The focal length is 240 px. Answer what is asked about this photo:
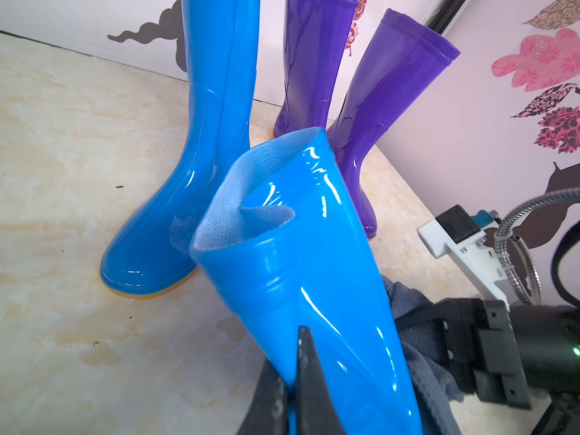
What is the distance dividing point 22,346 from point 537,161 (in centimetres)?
82.3

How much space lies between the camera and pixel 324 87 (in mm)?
329

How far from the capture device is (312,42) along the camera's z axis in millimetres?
307

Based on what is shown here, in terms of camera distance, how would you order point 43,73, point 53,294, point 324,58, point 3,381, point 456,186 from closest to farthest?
point 3,381 < point 53,294 < point 324,58 < point 43,73 < point 456,186

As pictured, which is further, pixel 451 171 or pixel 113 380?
pixel 451 171

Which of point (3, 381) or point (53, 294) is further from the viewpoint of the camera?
point (53, 294)

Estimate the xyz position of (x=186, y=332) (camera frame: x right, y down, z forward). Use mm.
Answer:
(-98, 101, 230)

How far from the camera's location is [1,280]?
0.637 ft

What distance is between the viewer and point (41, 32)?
410 millimetres

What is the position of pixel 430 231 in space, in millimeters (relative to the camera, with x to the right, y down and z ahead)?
(142, 12, 250)

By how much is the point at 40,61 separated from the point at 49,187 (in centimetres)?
26.4

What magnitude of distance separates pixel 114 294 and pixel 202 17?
0.235 metres

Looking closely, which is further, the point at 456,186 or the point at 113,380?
the point at 456,186

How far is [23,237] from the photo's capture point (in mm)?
218

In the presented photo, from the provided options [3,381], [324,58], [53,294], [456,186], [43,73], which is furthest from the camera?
[456,186]

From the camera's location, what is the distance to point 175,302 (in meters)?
0.241

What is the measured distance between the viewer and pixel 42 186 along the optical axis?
252 mm

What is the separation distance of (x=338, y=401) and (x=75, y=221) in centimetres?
28.6

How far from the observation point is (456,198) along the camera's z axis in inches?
25.54

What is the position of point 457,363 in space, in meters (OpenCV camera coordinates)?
(0.140, 0.113, 0.209)

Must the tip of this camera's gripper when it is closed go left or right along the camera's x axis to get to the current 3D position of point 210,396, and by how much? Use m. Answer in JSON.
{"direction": "left", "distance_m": 0.067}

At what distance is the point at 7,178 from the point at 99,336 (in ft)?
0.619

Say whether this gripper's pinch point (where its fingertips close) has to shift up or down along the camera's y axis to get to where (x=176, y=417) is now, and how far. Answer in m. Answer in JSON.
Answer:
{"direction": "down", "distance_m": 0.099}

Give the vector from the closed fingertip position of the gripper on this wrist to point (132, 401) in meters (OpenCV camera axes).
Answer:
(-0.118, 0.083, 0.090)

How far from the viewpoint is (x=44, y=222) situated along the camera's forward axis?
0.765ft

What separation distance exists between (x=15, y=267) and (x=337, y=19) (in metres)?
0.389

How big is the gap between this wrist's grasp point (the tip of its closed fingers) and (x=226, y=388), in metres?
0.163
